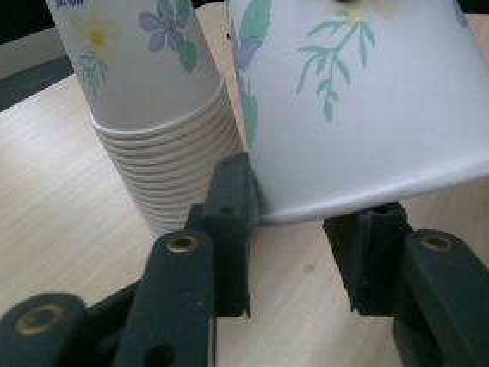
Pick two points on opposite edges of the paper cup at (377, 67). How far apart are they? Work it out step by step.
Real size ≈ 6.2 cm
Opposite edges: (240, 91), (478, 51)
Size in the image = √((478 - 240)² + (91 - 51)²) = 241 px
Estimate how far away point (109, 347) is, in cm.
6.3
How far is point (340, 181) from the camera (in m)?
0.076
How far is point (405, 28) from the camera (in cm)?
7.5
